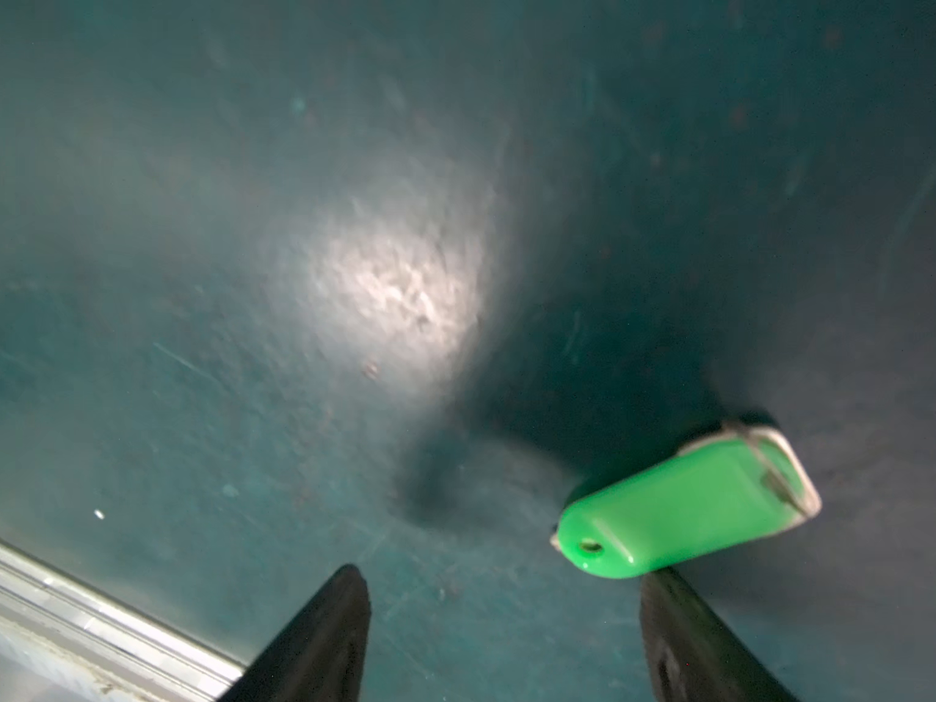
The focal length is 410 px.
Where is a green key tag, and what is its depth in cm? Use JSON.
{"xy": [726, 494], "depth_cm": 7.6}
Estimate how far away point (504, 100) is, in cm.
6.1
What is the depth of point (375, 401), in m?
0.09
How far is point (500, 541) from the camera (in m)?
0.10
